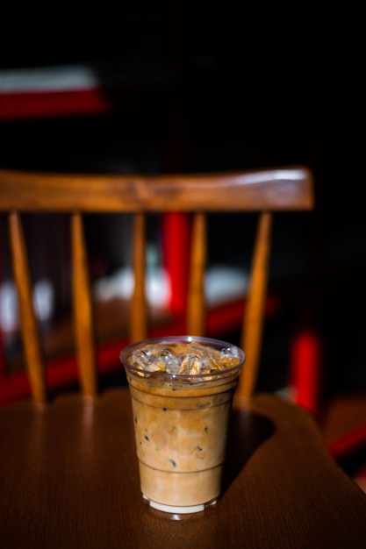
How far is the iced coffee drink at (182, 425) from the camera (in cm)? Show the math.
Endpoints: (182, 336), (182, 513)
Actual size: about 17.7 cm
Size in the image = 513 - 336 = 177 px
Focal length: about 590 px
Depth = focal length * actual size / size in the image = 590 * 17.7 / 177 = 59.0 cm
